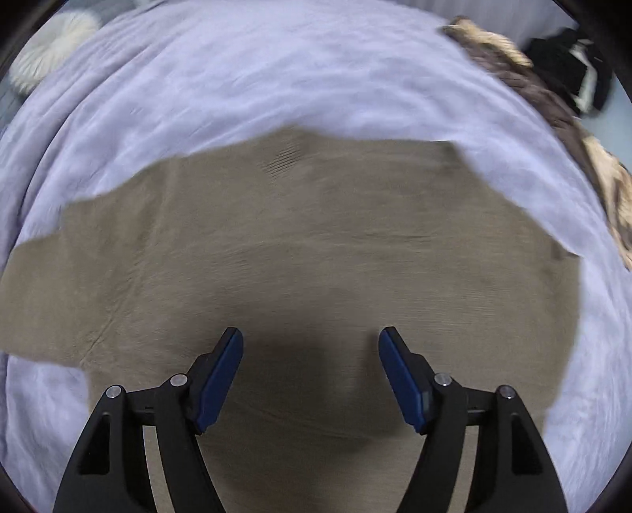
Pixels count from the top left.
1. How far apart are the surface at (185, 457) and the surface at (490, 281) in real space, point to point?
A) 0.19 metres B) 0.14 metres
A
2. If I'm looking through this camera, how far away is the surface at (510, 277)?
A) 0.07 metres B) 0.14 metres
B
3. In this picture, how far from the camera is the surface at (185, 457)? A rough figure will do.
0.04 metres
